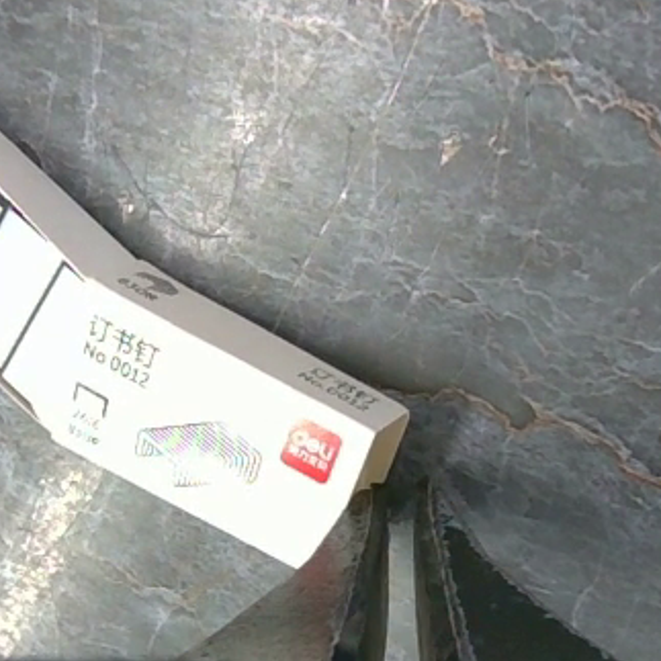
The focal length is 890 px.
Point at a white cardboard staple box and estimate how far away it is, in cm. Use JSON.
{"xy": [162, 387], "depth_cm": 13.7}
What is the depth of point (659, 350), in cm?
13.2
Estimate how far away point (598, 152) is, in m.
0.125
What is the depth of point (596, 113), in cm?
12.3
